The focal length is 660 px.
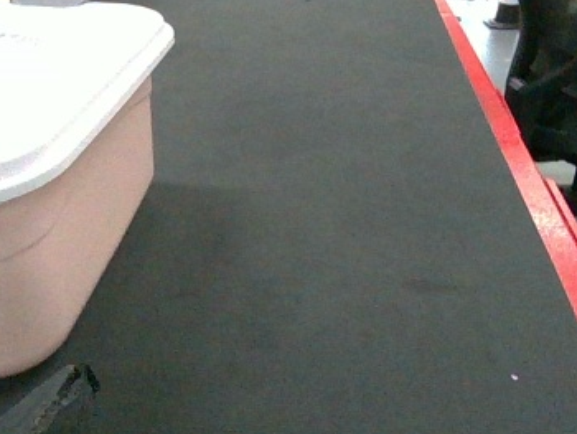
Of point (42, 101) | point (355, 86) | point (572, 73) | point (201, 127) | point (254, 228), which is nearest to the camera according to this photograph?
point (42, 101)

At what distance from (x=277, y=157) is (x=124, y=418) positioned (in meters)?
0.37

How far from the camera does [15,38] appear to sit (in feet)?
1.57

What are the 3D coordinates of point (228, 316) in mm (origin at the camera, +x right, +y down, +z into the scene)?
(-42, 69, 458)

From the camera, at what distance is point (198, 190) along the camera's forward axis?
24.59 inches

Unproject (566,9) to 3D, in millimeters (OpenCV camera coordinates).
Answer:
(668, -501, 1593)

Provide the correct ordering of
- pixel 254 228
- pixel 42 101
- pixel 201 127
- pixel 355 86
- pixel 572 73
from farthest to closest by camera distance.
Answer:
pixel 572 73
pixel 355 86
pixel 201 127
pixel 254 228
pixel 42 101

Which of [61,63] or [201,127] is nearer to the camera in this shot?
[61,63]

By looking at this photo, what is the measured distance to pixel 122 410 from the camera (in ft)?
1.26

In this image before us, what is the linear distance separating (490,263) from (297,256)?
151 mm

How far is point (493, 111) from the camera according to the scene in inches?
31.93

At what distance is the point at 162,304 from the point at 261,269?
82 millimetres

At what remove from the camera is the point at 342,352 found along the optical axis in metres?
0.43

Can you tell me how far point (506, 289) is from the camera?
486mm

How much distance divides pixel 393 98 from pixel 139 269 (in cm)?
46.4

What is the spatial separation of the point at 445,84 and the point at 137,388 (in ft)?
2.12

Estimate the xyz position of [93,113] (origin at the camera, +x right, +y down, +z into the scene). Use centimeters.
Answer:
(-11.5, -6.1, 39.1)

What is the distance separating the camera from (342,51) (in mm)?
1021

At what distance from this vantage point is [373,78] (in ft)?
3.00

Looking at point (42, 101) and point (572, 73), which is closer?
point (42, 101)

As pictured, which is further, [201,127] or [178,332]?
[201,127]

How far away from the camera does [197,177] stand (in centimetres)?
65.0

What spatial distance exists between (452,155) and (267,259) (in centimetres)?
27.6
